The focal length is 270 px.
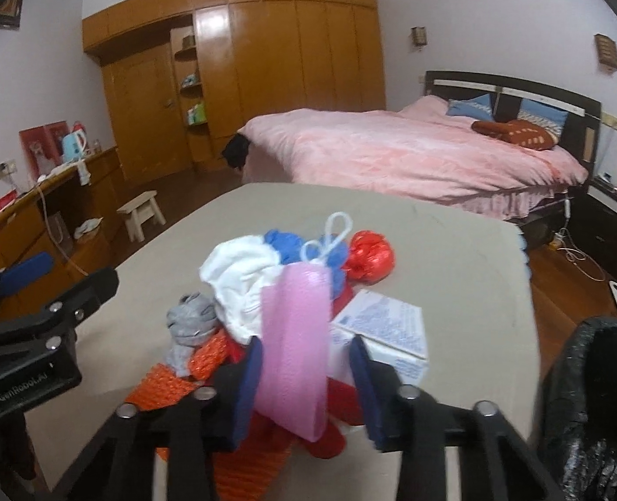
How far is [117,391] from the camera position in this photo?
17.5cm

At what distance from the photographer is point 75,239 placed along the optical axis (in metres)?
1.16

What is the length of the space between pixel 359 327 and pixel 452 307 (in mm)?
152

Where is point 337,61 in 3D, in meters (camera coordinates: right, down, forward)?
(0.369, -2.414, 2.781)

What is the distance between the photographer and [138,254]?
1.278 ft

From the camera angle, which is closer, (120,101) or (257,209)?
(257,209)

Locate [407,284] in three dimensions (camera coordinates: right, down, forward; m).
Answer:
(0.104, 0.035, 0.269)

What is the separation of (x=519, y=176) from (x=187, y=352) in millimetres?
1181

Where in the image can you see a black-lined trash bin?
[603, 412]

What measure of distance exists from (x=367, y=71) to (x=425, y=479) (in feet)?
12.79

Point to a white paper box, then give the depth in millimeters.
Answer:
[387,338], 131 millimeters

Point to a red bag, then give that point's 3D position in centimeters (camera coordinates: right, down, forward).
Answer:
[369, 253], at (6.2, 0.2, 26.8)

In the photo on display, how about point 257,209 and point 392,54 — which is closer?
point 257,209

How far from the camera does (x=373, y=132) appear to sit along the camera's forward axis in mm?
947

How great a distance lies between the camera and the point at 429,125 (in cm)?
137.8

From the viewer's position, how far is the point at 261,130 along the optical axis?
126.7 cm

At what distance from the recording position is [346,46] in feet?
8.85

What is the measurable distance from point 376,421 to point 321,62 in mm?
3577

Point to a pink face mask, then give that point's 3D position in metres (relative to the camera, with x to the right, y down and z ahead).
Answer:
(295, 355), at (-0.006, 0.047, 0.115)

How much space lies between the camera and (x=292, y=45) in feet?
8.23

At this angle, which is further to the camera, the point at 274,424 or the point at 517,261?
the point at 517,261
